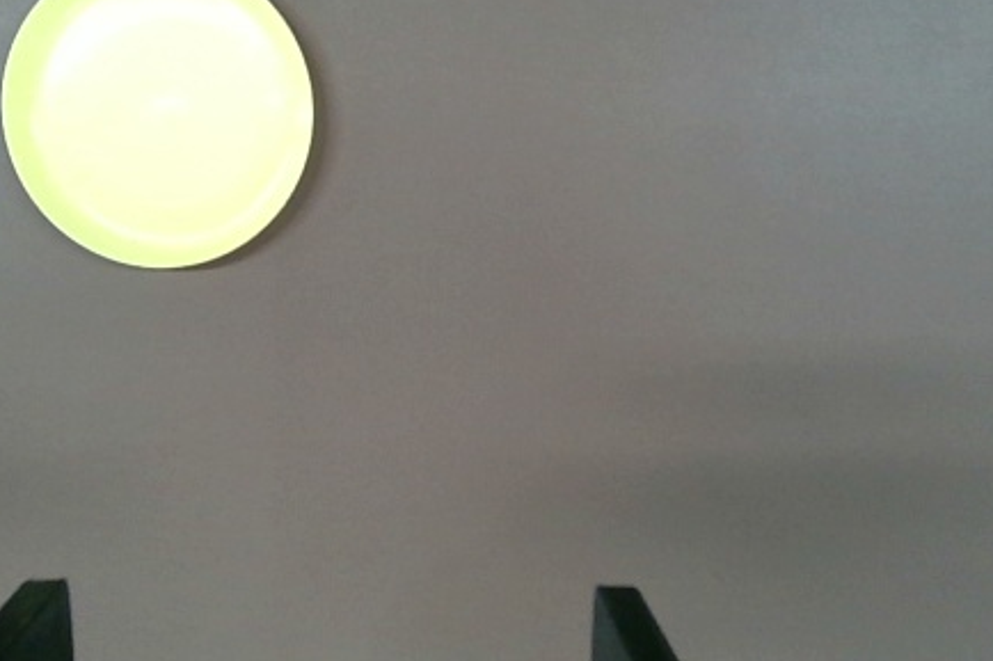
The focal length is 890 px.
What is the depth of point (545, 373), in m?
0.553
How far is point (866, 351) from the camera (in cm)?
54.6
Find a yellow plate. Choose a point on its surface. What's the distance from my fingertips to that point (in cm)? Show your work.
Where the fingertips would meet: at (343, 607), depth ≈ 16.4 cm
Yellow plate: at (159, 104), depth ≈ 53.4 cm
Ahead = object depth - fingertip depth = 53.4 - 16.4 = 37.0 cm
Right of the fingertips ≈ -13.6 cm
Down from the fingertips ≈ -16.9 cm
Straight-line distance = √(ahead² + right² + down²) = √(37.0² + (-13.6)² + (-16.9)²) = 42.9 cm
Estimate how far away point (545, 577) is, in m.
0.570
